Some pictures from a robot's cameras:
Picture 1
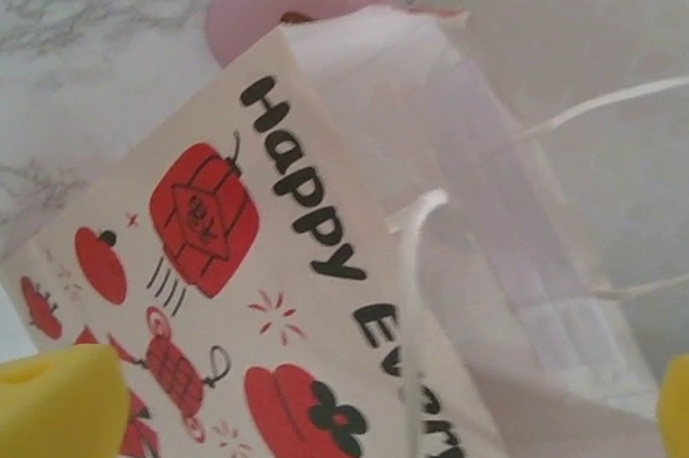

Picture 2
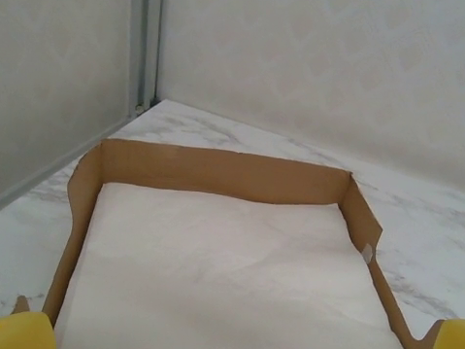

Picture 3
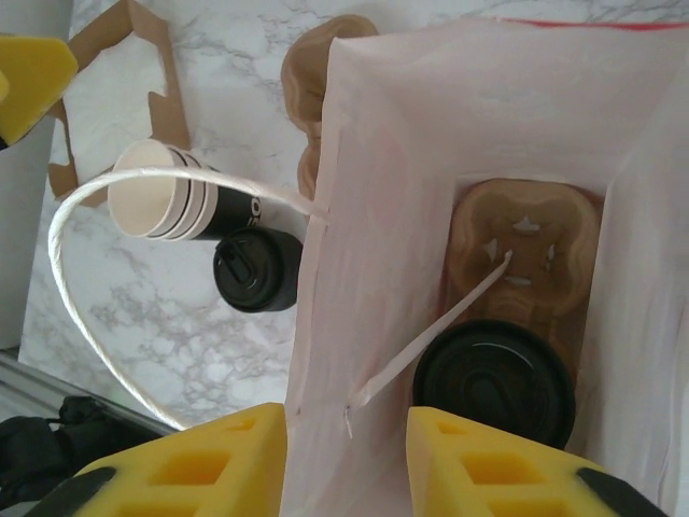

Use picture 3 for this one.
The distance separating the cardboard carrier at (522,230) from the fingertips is 31 cm.
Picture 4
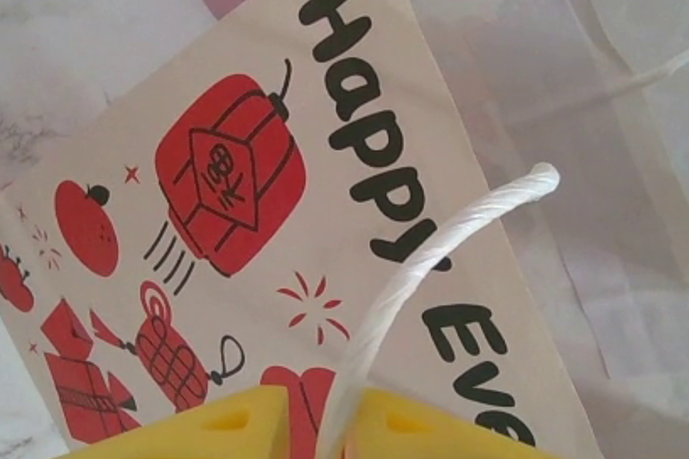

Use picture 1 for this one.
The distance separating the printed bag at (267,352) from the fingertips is 13 cm.
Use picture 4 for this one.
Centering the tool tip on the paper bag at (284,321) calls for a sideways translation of 1 cm to the left.
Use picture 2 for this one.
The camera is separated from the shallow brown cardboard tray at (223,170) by 30 cm.
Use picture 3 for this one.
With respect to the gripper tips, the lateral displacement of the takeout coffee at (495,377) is 8 cm to the right.
